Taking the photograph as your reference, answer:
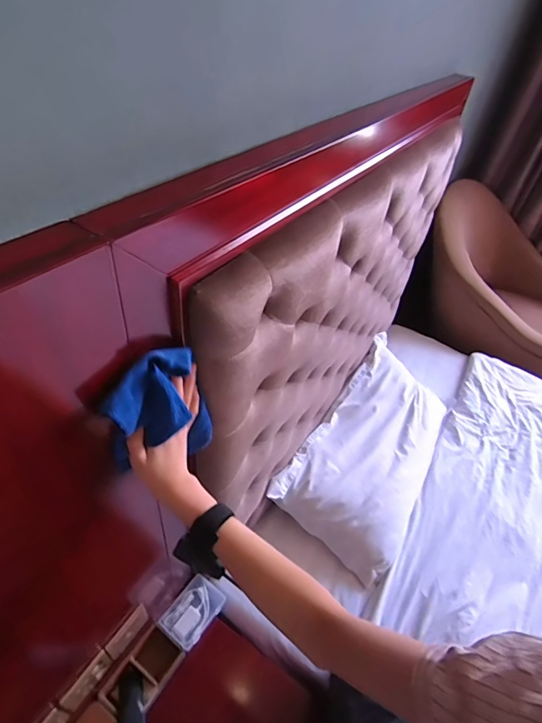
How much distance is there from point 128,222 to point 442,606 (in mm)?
1094

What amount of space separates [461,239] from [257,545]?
1635 millimetres

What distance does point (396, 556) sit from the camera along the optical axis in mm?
1063

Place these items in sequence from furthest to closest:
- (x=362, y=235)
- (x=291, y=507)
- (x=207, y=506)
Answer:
(x=291, y=507) → (x=362, y=235) → (x=207, y=506)

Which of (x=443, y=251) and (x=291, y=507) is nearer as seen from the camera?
(x=291, y=507)

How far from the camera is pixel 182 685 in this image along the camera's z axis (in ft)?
3.774

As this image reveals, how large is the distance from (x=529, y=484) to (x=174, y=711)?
3.949 ft

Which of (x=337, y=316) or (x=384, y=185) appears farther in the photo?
(x=337, y=316)

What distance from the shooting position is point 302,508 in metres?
1.073

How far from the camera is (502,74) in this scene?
180.7 centimetres

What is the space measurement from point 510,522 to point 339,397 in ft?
1.930

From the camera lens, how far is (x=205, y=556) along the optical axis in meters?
0.515

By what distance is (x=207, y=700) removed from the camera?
1.169 metres

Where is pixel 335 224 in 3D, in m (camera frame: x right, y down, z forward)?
(0.099, -0.211, 0.642)

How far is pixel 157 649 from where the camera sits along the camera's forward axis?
0.870 meters

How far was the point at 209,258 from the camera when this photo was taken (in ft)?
1.541

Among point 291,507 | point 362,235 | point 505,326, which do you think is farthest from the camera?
point 505,326

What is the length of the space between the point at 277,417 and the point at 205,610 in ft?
1.622

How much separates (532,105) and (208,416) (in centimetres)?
237.7

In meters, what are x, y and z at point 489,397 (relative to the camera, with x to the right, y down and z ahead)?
(0.797, 0.131, 1.521)

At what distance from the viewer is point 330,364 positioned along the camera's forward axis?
3.426 feet

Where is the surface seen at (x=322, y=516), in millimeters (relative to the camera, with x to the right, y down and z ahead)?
(134, 399, 1077)

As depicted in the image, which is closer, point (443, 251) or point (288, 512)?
point (288, 512)
